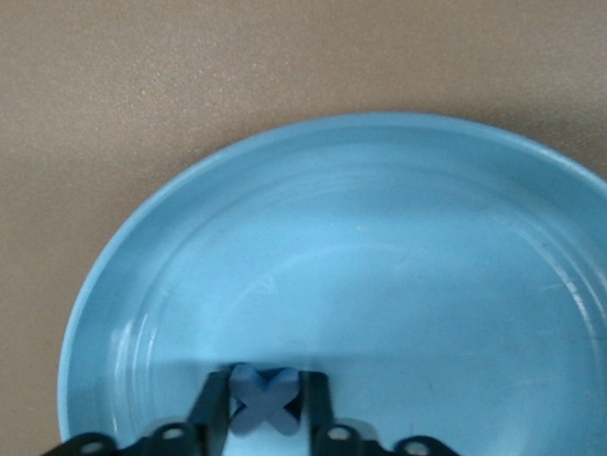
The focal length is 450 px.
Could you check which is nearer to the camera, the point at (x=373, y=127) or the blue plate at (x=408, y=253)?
point at (x=373, y=127)
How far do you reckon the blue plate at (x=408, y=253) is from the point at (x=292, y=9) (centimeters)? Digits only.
8.3
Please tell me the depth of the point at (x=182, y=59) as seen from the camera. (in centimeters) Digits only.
14.2
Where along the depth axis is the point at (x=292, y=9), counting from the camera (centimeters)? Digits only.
13.7
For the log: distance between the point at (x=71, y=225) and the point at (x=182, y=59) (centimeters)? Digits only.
6.9
